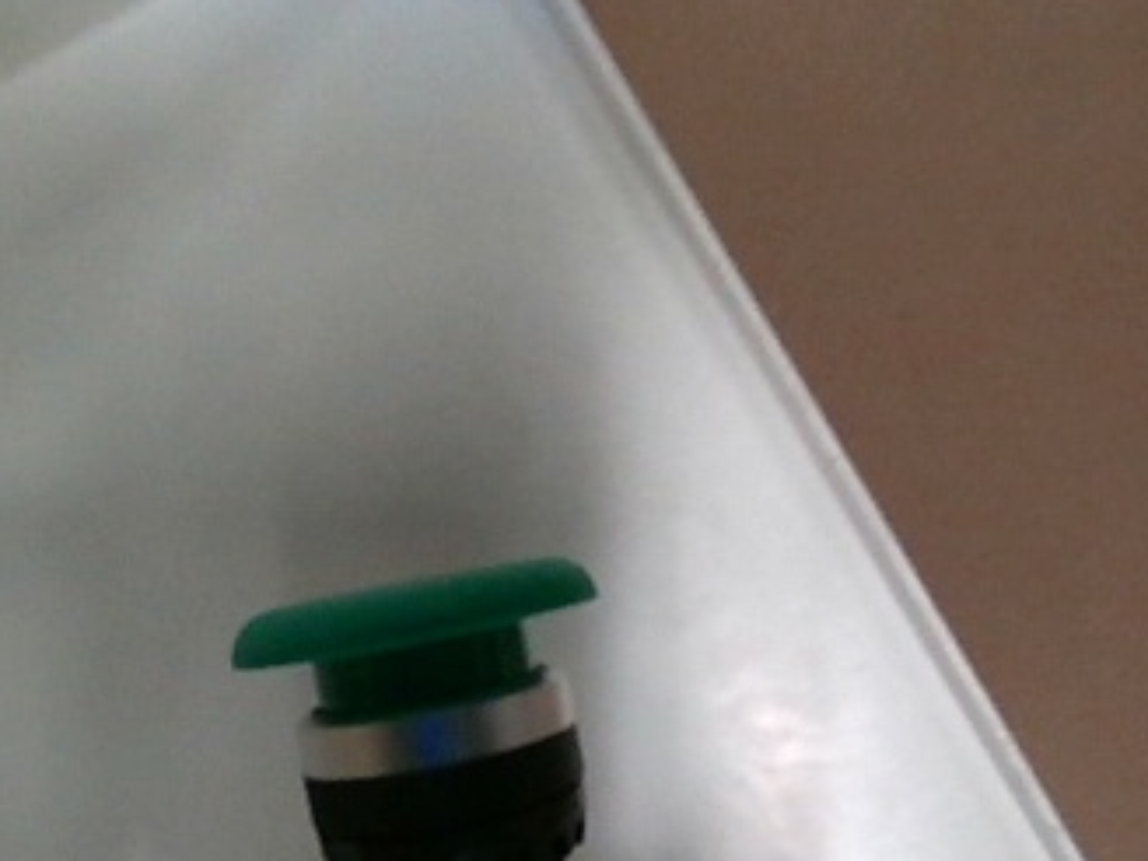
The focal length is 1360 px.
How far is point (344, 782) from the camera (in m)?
0.137
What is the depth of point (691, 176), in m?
0.263
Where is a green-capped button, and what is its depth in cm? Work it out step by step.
Location: (414, 645)
Opposite edges: (407, 581), (430, 708)
Span in the image = √((430 - 407)² + (708 - 581)²) = 129 px
True span ≈ 1.3 cm
Depth = focal length × true span / span in the image = 1360 × 1.3 / 129 = 13.7 cm
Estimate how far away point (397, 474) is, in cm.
19.9
